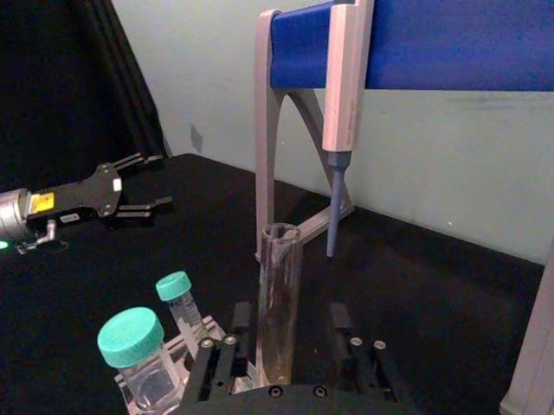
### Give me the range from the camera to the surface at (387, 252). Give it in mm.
I'd say 400 millimeters.

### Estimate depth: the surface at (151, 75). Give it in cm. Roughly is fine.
The depth is 88 centimeters.

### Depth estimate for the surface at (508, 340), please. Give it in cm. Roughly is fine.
Looks like 28 centimeters.

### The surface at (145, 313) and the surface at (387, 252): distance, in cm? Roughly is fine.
Somewhere around 29 centimeters.

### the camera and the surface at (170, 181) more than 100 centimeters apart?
no

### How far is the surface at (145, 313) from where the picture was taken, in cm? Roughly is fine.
19 centimeters from the camera.

